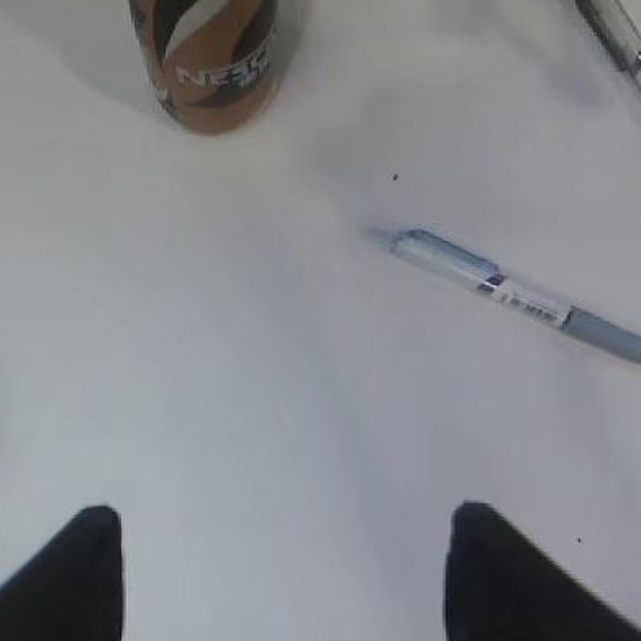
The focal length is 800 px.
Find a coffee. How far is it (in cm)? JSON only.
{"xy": [207, 48], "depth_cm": 29.8}
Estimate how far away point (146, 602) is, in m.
0.35
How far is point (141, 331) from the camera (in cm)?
36.6
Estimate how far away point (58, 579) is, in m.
0.10
